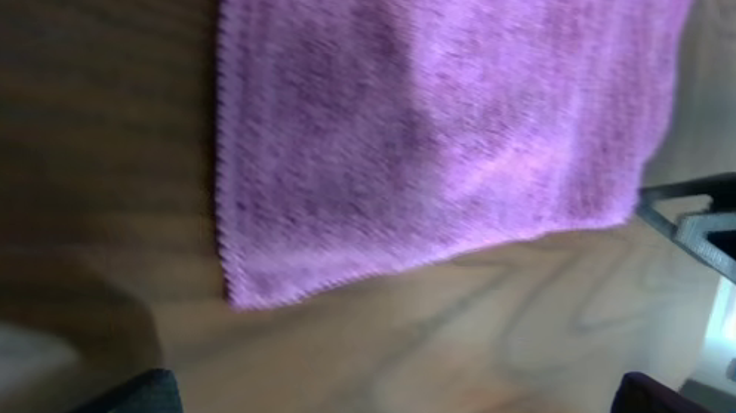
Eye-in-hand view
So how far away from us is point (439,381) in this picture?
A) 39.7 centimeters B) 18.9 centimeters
B
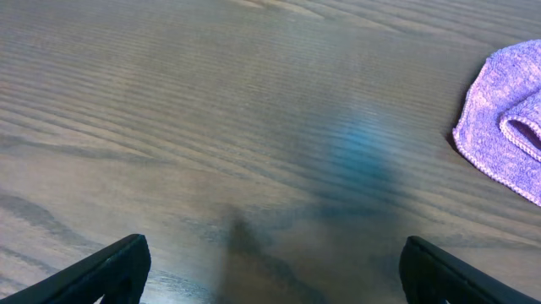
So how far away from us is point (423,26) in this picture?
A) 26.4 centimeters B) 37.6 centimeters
A
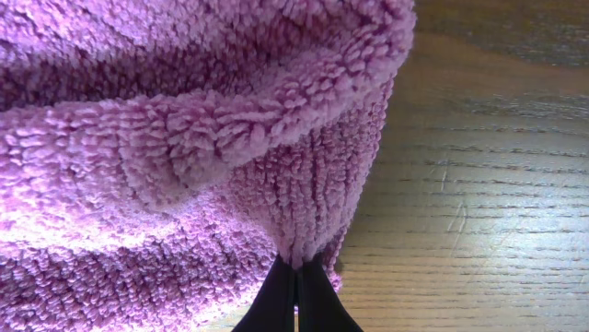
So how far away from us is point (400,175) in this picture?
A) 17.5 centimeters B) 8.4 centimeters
B
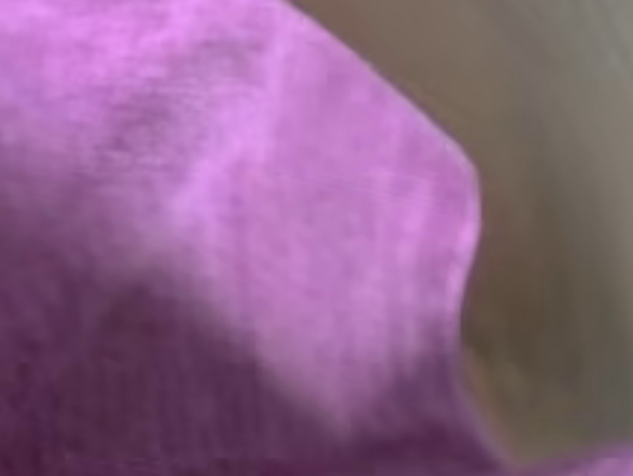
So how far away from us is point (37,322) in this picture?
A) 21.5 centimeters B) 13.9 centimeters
A
